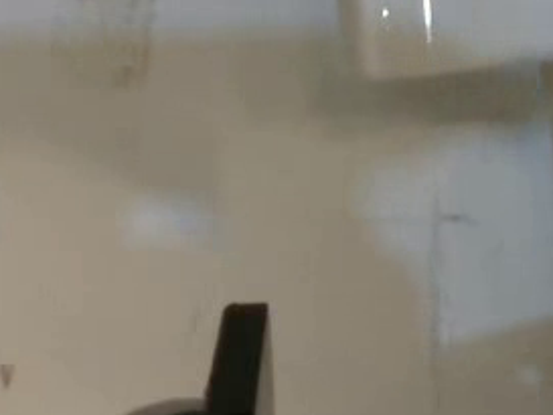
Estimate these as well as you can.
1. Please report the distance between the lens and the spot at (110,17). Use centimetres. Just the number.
22.7
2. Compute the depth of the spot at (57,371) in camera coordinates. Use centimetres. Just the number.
24.1
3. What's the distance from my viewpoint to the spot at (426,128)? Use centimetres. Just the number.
22.4
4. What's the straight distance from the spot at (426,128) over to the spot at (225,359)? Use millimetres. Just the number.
85
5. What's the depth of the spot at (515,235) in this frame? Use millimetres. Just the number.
225
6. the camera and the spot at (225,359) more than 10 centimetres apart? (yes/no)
Yes.
